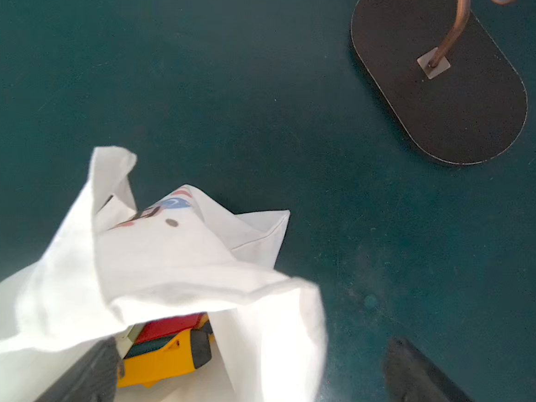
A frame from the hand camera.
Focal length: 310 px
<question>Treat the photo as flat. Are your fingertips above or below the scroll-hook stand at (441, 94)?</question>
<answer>below</answer>
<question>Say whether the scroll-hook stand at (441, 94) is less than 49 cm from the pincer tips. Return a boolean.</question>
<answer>true</answer>
